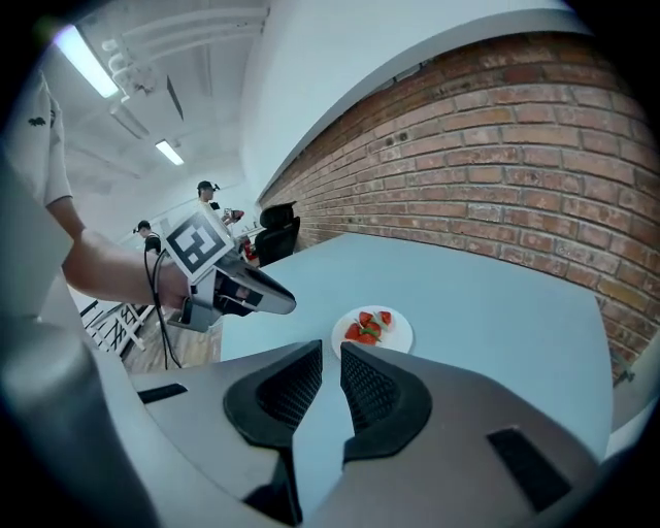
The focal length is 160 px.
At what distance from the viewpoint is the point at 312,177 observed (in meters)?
1.15

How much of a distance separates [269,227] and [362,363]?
3.493 ft

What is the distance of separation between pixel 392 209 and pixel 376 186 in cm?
14.1

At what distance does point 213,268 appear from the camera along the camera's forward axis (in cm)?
14.3

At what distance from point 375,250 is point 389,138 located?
483 millimetres

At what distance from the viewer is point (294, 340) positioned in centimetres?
31.3

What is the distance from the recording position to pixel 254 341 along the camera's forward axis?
328mm

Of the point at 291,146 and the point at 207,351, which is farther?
the point at 207,351

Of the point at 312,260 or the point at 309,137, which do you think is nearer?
the point at 312,260

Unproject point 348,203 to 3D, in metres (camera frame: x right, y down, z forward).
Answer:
(0.101, -0.374, 0.932)

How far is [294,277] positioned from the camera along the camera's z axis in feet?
1.96

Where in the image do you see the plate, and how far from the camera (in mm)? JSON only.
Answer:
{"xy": [398, 335], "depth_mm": 262}

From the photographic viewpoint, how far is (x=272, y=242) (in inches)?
42.29

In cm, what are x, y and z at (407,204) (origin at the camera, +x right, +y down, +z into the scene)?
(32.1, -24.9, 59.9)

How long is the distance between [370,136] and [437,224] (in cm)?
49.1

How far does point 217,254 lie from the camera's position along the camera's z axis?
14.1 cm

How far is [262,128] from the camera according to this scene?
1281mm

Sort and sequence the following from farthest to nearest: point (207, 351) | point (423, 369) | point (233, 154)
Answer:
1. point (233, 154)
2. point (207, 351)
3. point (423, 369)
